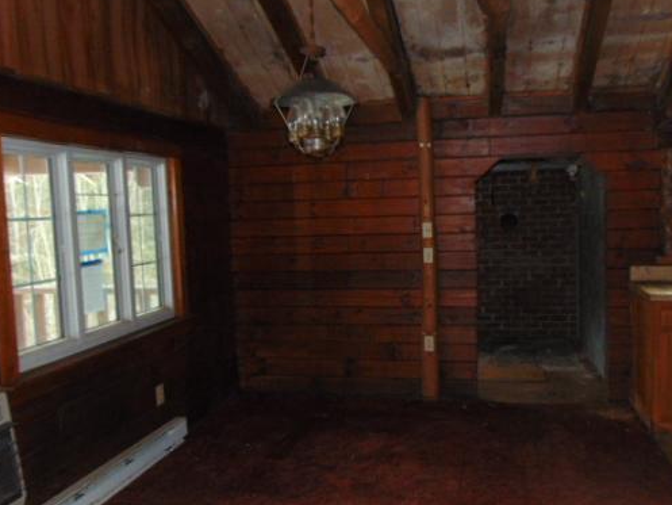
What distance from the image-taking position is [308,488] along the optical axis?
10.3ft

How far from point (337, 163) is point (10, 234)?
2391 millimetres

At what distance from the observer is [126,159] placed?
355 centimetres

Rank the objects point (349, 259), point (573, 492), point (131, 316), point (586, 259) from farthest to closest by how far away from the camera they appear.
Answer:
point (586, 259) → point (349, 259) → point (131, 316) → point (573, 492)

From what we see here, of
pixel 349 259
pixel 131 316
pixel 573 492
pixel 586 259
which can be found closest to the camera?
pixel 573 492

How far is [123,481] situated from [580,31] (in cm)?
355

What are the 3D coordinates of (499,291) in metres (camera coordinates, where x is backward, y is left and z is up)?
(-6.48, -1.75, -0.42)

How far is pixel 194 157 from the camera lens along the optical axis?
422 cm

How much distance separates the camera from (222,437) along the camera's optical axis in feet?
12.8

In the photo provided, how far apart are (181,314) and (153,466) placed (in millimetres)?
977

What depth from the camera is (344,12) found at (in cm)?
265

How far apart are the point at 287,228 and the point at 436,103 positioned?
1.44m

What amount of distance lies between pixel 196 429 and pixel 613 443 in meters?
2.62

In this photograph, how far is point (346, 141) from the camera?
455 cm

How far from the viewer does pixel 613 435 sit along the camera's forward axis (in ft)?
12.0

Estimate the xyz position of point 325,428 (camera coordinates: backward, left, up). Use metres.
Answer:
(-4.01, 0.07, -1.16)

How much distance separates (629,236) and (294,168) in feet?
8.05

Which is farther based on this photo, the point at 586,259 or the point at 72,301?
the point at 586,259

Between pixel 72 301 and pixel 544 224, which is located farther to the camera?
pixel 544 224

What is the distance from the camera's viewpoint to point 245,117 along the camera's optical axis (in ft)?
15.1

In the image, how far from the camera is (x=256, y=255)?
4777 mm

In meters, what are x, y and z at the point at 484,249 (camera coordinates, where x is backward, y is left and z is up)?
(-6.50, -1.60, 0.03)

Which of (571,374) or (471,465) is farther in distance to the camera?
(571,374)
